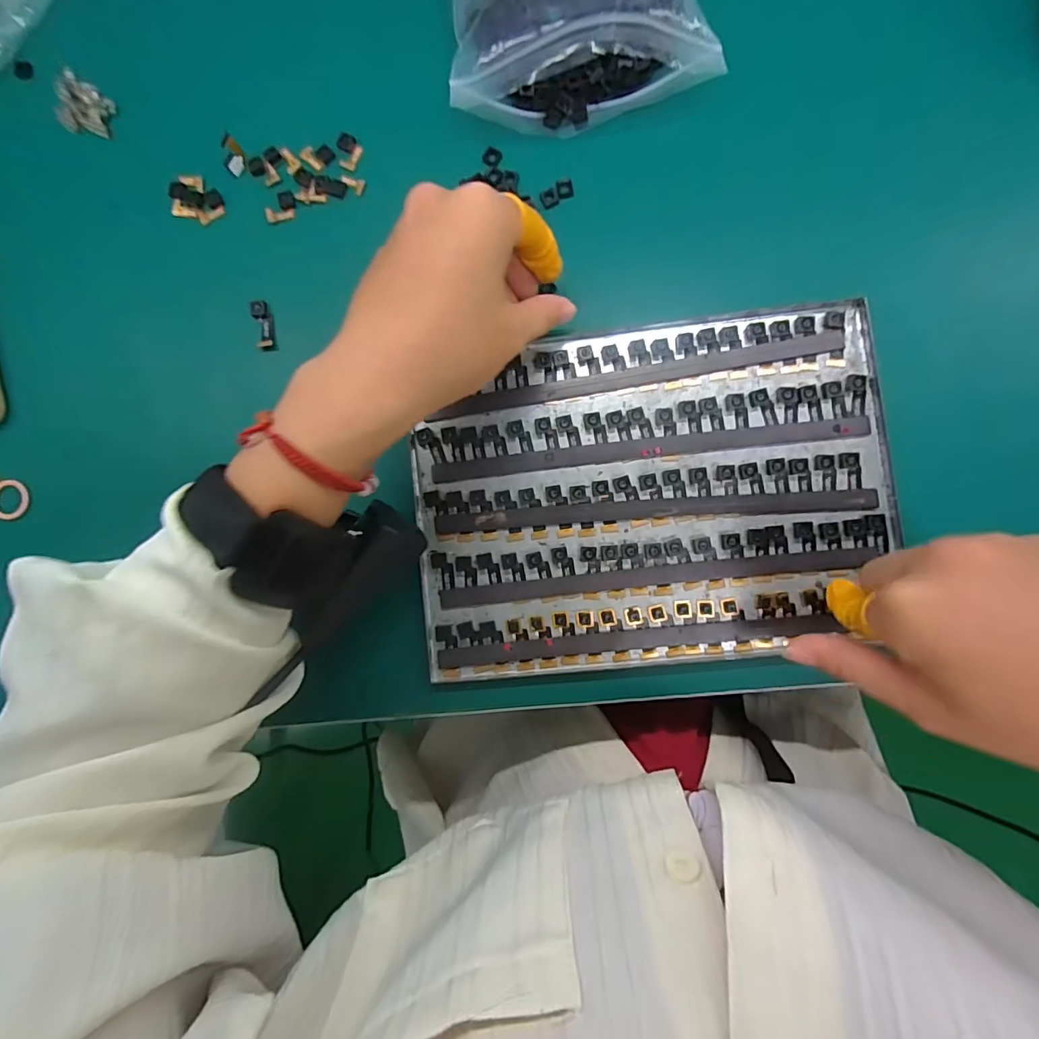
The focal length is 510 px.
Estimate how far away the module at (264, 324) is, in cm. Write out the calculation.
Endpoints: (257, 300), (270, 351)
Actual span ≈ 3.1 cm
Span in pixels = √((270 - 257)² + (351 - 300)²) = 53 px
Distance from the camera = focal length × actual span / span in pixels = 510 × 3.1 / 53 = 29.8 cm
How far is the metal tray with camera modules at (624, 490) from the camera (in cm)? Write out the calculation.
Endpoints: (418, 524), (891, 465)
Actual span ≈ 25.8 cm
Span in pixels = √((891 - 418)² + (524 - 465)²) = 477 px
Distance from the camera = focal length × actual span / span in pixels = 510 × 25.8 / 477 = 27.6 cm
